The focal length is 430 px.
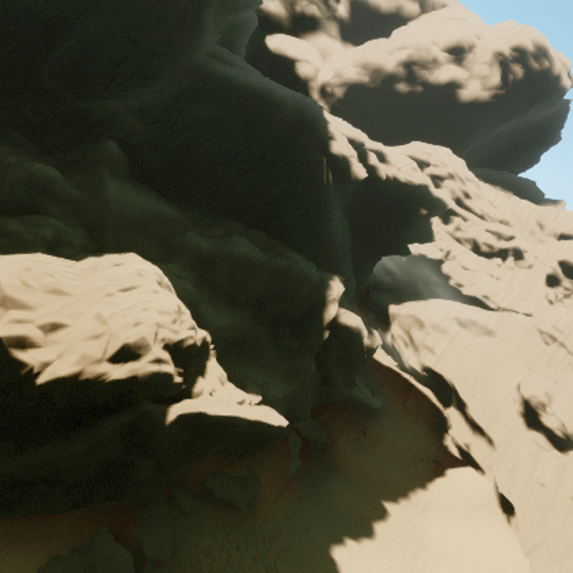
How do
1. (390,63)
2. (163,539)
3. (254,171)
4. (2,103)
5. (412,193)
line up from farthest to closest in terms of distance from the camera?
(390,63) → (412,193) → (254,171) → (2,103) → (163,539)

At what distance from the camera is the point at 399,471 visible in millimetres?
35860

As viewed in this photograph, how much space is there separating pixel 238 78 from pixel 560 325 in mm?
39467

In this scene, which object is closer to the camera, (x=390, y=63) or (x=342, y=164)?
(x=342, y=164)

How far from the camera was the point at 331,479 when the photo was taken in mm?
31689

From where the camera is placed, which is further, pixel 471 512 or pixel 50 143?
pixel 471 512

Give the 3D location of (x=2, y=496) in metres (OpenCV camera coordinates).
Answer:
(-9.04, 6.68, 13.07)

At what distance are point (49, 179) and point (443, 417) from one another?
130 feet

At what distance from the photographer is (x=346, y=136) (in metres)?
36.7

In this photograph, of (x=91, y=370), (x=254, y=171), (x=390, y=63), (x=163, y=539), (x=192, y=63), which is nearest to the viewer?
(x=91, y=370)

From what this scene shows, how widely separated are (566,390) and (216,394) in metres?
34.1

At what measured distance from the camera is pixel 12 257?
13.3m

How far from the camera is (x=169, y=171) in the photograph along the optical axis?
2711cm

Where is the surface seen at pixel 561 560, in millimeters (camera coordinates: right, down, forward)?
(17465, 17475, 27439)

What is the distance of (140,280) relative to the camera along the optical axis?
636 inches

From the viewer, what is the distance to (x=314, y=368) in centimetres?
2544

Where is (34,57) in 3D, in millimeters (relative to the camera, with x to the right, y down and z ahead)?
(-12699, -11444, 22037)

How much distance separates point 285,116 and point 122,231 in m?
15.5

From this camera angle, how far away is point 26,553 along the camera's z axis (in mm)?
15457

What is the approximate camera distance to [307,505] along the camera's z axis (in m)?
27.4

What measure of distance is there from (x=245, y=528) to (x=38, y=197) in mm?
19626

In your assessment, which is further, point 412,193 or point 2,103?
point 412,193

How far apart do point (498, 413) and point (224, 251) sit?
30586mm
